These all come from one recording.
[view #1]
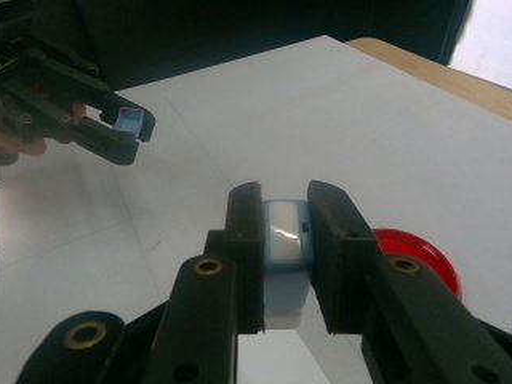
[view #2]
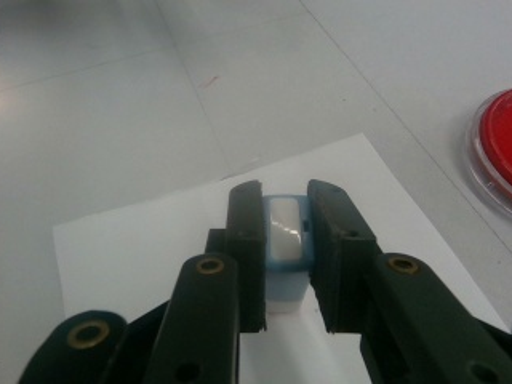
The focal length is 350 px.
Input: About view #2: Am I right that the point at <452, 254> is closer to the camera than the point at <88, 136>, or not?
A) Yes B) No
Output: A
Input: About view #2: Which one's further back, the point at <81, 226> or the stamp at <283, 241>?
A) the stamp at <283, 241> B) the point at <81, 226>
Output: B
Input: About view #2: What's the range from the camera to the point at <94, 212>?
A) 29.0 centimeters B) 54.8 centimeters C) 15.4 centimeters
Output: C
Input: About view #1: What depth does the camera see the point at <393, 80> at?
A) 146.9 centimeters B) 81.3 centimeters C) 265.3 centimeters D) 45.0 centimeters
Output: D
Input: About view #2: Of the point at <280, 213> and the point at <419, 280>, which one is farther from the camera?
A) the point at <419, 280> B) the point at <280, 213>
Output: B
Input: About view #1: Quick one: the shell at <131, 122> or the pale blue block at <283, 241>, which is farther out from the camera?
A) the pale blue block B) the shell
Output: B
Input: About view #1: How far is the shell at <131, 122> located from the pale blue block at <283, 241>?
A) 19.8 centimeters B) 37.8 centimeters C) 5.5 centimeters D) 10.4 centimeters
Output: A
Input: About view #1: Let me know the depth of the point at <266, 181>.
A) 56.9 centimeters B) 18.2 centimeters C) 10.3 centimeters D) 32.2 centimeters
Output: D
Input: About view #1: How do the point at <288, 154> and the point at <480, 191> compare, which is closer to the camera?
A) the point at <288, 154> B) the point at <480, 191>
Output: B
